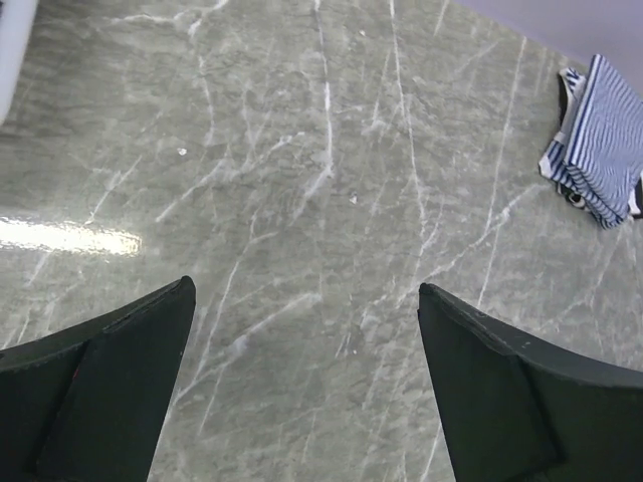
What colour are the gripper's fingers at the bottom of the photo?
The gripper's fingers are black.
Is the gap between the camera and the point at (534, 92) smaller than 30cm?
No.
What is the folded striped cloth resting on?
A marble-patterned surface
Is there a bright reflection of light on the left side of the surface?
Yes, a bright streak
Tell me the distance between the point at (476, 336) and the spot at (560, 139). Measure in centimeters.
57.4cm.
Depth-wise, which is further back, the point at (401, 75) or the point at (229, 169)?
The point at (401, 75).
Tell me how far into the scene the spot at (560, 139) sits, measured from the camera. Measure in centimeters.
55.2cm.
